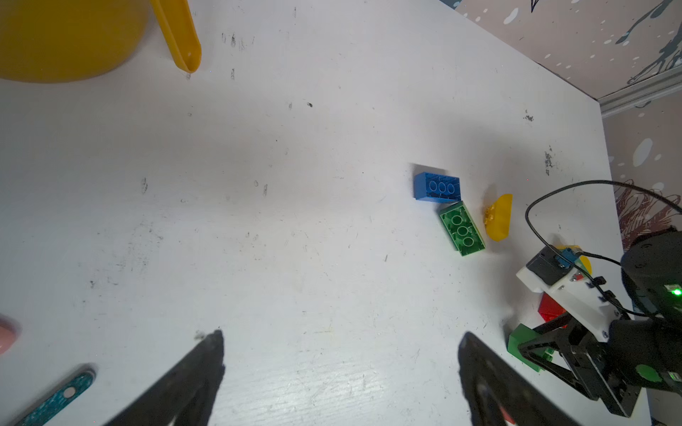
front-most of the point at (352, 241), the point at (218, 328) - The point at (218, 328)
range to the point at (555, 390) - 38.5 cm
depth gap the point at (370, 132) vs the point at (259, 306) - 8.4 cm
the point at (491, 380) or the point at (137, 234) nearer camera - The point at (491, 380)
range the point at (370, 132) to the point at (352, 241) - 13.4 cm
